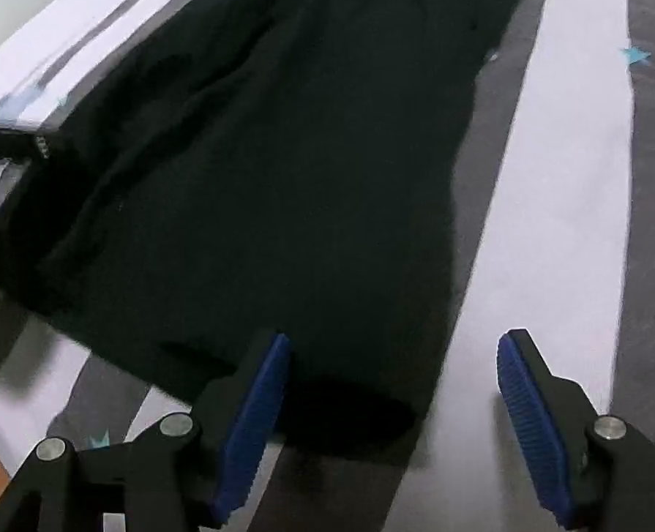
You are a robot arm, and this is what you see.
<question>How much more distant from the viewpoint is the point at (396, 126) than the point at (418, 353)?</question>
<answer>0.047 m</answer>
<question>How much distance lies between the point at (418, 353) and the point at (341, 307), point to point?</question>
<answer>0.032 m</answer>
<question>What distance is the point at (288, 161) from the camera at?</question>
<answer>0.200 m</answer>
